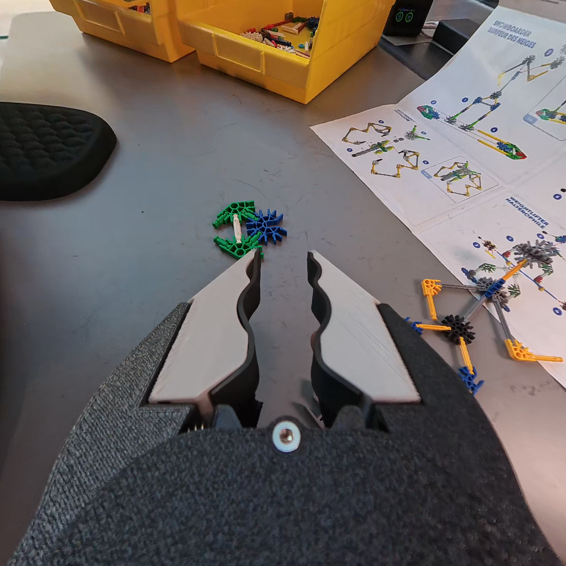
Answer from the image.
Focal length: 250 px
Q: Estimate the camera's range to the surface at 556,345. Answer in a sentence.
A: Measured from the camera, the surface at 556,345 is 18.4 centimetres away.
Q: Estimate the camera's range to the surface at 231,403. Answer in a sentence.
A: Measured from the camera, the surface at 231,403 is 7.1 centimetres away.
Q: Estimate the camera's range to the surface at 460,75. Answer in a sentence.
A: Measured from the camera, the surface at 460,75 is 31.5 centimetres away.
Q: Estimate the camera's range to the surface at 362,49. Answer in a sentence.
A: Measured from the camera, the surface at 362,49 is 38.0 centimetres away.
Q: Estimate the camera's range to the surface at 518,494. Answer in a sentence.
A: Measured from the camera, the surface at 518,494 is 4.8 centimetres away.
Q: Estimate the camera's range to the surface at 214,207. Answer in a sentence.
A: Measured from the camera, the surface at 214,207 is 23.4 centimetres away.
